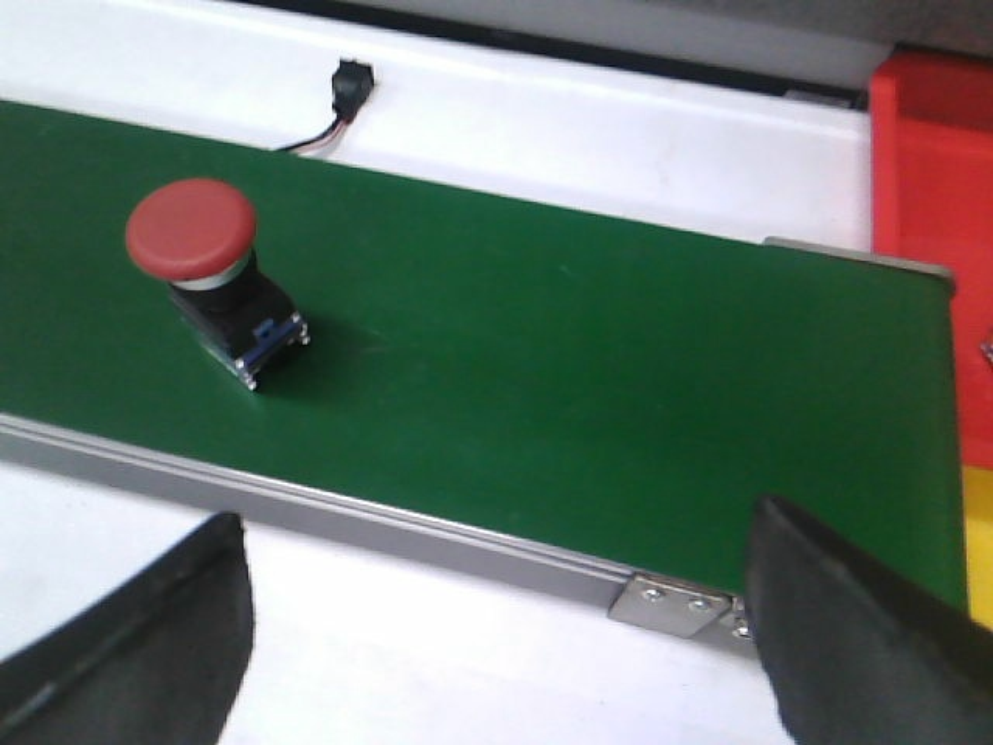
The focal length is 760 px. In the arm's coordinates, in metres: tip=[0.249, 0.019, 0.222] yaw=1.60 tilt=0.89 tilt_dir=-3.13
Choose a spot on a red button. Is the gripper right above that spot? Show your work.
Red button: at (191, 228)
Where the gripper would land: (501, 715)
Error right in the picture ≈ -0.090 m
Error up in the picture ≈ 0.115 m
Picture right, in the arm's axes = (cos(yaw), sin(yaw)) = (cos(1.60), sin(1.60)) = (-0.029, 1.000)
Picture up, in the arm's axes = (-sin(yaw), cos(yaw)) = (-1.000, -0.029)
Move = error right × picture right + error up × picture up = -0.090 × (-0.029, 1.000) + 0.115 × (-1.000, -0.029) = (-0.112, -0.093) m
New position = tip + move = (0.249, 0.019) + (-0.112, -0.093) = (0.137, -0.074) m
Length of the move = √((-0.112)² + (-0.093)²) = 0.146 m
Lined up (within 0.02 m)? 0.146 ≥ 0.02, so no
